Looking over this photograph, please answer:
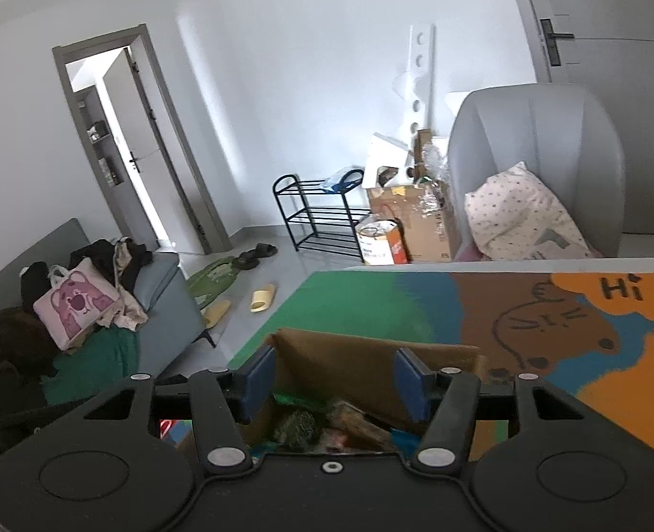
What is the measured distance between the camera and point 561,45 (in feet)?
3.771

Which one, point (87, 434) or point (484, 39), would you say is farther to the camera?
point (484, 39)

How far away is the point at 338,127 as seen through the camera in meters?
2.045

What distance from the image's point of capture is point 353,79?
1819mm

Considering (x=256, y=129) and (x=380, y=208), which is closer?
(x=380, y=208)

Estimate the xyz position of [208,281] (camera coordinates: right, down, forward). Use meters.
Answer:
(-0.853, 0.108, 2.499)

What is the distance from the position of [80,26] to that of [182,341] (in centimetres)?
238.0

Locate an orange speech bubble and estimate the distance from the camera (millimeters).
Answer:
[619,295], 295 millimeters

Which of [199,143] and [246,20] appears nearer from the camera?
[246,20]

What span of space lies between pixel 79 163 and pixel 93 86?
1.851 metres

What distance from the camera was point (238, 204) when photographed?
2890 mm

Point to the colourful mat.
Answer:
(562, 325)

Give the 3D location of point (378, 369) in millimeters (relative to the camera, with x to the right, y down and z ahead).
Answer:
(34, 69, 231)

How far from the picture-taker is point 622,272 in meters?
0.319

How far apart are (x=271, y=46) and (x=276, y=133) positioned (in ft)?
1.980

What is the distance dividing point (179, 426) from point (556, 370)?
1.248ft

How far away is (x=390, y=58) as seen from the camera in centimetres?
164.3

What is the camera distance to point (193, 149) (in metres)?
2.609

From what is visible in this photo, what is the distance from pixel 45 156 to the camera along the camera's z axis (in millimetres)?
1649
